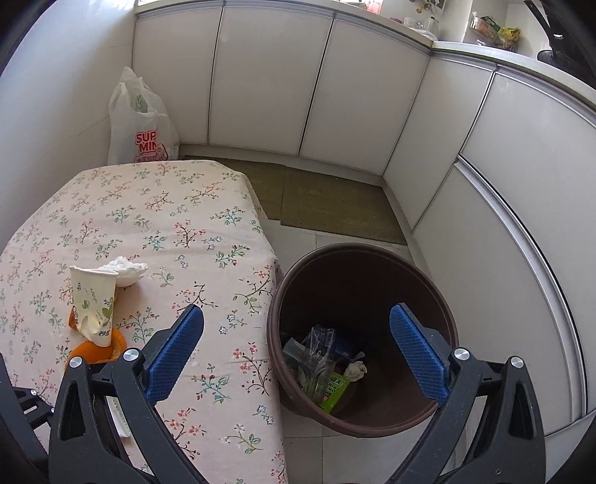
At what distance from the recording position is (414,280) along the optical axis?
0.318 metres

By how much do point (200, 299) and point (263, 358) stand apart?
10.1cm

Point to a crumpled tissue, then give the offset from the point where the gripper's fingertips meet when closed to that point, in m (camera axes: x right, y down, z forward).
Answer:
(125, 270), offset (-0.196, -0.006, 0.074)

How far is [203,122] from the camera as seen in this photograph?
0.808 m

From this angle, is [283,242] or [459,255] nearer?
[459,255]

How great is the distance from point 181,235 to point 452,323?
1.364 feet

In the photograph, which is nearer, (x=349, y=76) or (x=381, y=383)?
(x=381, y=383)

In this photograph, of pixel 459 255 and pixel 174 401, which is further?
pixel 459 255

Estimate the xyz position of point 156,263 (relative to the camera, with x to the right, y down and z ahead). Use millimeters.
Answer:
(-192, 27, 268)

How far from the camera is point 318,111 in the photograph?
0.794 metres

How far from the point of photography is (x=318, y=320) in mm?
454

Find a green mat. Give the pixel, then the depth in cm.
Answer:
(335, 201), 91.1 cm

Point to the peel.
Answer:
(89,352)

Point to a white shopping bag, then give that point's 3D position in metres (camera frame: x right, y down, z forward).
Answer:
(142, 127), at (-0.567, -0.422, 0.612)

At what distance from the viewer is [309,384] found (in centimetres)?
38.6

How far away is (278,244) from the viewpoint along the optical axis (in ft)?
2.266

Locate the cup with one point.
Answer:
(93, 298)

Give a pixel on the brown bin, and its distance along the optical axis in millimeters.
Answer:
(440, 298), 287 millimeters

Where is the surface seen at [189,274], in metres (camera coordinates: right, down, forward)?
(-0.140, 0.041, 0.270)

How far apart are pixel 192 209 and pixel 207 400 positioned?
0.949 feet

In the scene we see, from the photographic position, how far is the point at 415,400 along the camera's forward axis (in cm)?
22.2

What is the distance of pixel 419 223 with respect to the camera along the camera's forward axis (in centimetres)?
69.1

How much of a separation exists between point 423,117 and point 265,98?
0.609 m
